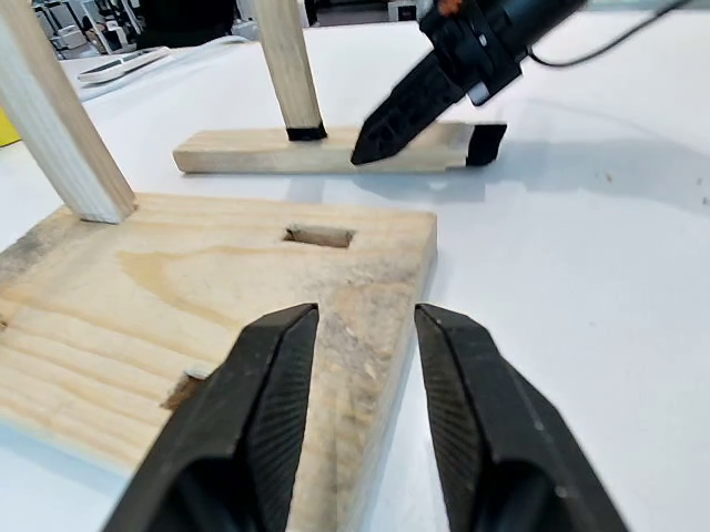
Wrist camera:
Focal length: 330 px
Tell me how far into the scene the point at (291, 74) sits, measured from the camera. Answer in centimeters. About 21.4 cm
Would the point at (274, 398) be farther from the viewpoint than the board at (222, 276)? No
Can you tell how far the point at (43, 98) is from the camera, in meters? About 0.155 m
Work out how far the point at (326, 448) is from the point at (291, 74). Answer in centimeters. About 21.9 cm
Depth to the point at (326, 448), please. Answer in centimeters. About 10.3 cm
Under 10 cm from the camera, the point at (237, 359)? Yes
